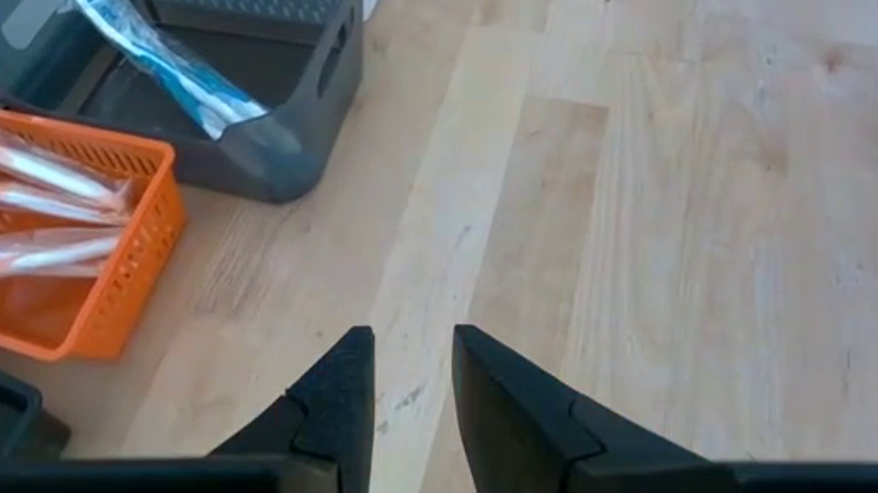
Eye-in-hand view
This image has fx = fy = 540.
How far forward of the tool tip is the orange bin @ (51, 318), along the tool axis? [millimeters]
~163 mm
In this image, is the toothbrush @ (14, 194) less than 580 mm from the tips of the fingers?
Yes
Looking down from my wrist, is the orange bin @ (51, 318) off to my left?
Yes
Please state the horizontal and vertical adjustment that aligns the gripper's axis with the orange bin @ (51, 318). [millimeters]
177 mm left, then 78 mm down
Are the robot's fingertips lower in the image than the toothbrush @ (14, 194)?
Yes
